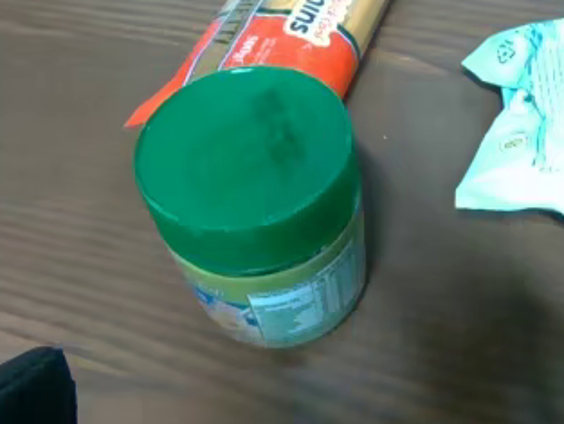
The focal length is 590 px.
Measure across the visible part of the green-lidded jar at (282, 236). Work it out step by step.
Physical size ≈ 9.7 cm
Opposite edges: (209, 76), (325, 330)
Apparent size = √((325 − 209)² + (330 − 76)²) = 279 px
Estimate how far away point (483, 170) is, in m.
0.231
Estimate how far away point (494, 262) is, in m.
0.236
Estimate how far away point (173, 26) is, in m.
0.346
